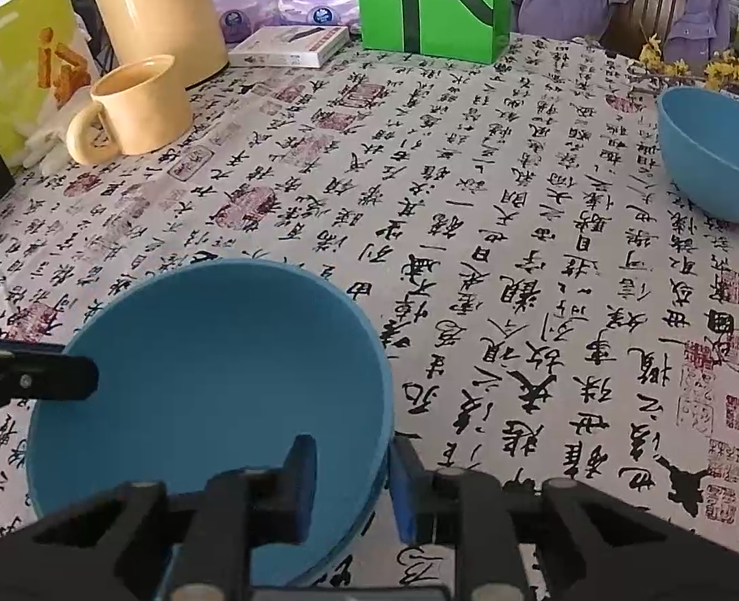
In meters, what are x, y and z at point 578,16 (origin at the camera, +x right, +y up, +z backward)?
(0.459, 0.624, -0.926)

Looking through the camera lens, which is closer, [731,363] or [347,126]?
[731,363]

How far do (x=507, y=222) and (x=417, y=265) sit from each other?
7.8cm

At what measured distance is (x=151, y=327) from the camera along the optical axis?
194mm

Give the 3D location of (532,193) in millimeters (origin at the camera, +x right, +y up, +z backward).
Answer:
(125, 83, -372)

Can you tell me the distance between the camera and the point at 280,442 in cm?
19.7

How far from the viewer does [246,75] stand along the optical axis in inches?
22.16

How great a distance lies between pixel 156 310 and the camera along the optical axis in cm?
19.4

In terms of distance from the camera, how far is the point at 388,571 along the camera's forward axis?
20.7cm

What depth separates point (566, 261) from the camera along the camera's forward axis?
0.323 m

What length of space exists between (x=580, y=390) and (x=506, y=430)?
1.98 inches

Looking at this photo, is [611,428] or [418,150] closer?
[611,428]

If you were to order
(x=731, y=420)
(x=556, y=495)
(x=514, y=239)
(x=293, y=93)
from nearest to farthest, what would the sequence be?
1. (x=556, y=495)
2. (x=731, y=420)
3. (x=514, y=239)
4. (x=293, y=93)

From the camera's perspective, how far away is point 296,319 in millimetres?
192

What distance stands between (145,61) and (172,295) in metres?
0.407

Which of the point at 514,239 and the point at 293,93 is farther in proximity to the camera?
the point at 293,93

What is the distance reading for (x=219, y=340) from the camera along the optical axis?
0.203 meters

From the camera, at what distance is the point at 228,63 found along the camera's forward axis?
23.31 inches

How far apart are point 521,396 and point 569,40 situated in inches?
39.80

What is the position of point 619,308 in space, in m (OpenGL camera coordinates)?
(0.157, -0.004, -0.294)

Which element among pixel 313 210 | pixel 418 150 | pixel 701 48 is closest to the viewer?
pixel 313 210

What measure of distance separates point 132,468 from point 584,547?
6.89 inches

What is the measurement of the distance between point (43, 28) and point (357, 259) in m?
0.527
